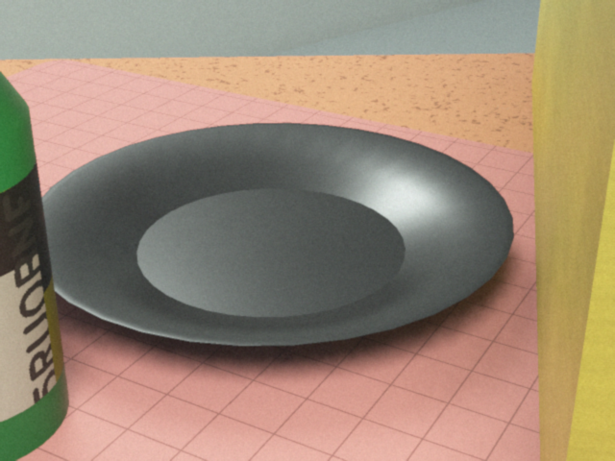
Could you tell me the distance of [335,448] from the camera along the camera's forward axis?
11.34 inches

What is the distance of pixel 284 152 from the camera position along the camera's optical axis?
1.467ft

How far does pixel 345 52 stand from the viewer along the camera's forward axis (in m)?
3.61

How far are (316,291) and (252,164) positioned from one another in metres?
0.10

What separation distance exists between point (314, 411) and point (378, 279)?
0.08 m

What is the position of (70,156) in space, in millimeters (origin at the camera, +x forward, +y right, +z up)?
(475, -112, 35)

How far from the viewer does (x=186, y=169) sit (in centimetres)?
43.4

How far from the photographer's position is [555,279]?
0.28 metres

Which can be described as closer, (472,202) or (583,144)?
(583,144)

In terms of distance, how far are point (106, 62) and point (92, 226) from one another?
0.780 feet

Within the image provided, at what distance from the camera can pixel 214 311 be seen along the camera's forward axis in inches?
13.61

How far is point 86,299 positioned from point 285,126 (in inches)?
6.33

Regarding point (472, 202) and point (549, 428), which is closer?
point (549, 428)

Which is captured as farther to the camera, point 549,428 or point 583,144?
point 549,428

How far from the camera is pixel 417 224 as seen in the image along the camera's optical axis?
397 millimetres

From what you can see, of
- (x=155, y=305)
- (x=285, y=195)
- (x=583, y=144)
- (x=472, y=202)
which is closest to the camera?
(x=583, y=144)

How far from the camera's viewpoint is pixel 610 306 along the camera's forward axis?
19.7 centimetres

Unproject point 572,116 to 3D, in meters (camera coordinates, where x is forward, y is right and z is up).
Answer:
(0.277, 0.073, 0.031)

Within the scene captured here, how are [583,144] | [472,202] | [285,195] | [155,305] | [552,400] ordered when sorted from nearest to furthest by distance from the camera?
[583,144] < [552,400] < [155,305] < [472,202] < [285,195]

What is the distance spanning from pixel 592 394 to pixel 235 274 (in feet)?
0.60

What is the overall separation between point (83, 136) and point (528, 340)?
0.844ft

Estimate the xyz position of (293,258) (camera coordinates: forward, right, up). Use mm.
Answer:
(379, -5, -11)

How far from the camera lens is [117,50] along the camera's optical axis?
3.18 meters
